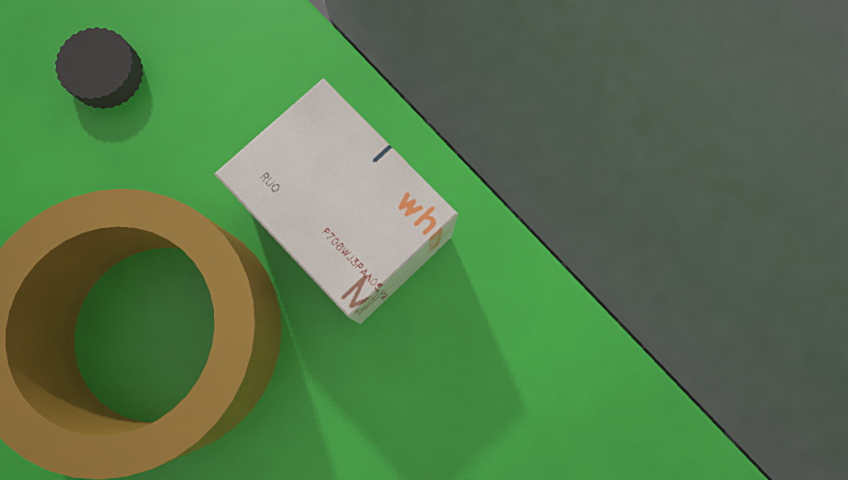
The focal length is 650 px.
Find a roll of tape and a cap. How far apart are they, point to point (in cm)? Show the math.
Roll of tape: at (50, 310), depth ≈ 26.3 cm
Cap: at (99, 68), depth ≈ 29.3 cm
Offset across the image ≈ 10.6 cm
Depth offset = 29.3 − 26.3 = 3.0 cm
Straight-line distance = √(offset across the image² + depth offset²) = √(10.6² + 3.0²) = 11.0 cm
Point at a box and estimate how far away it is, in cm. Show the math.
Position in the image: (340, 201)
Edge pixels: (286, 250), (392, 148)
Size in the image = √((392 − 286)² + (250 − 148)²) = 147 px
Actual size ≈ 5.5 cm
Distance = focal length × actual size / size in the image = 650 × 5.5 / 147 = 24.3 cm
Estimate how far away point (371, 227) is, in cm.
24.2
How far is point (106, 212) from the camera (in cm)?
24.4
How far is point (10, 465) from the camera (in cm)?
27.3
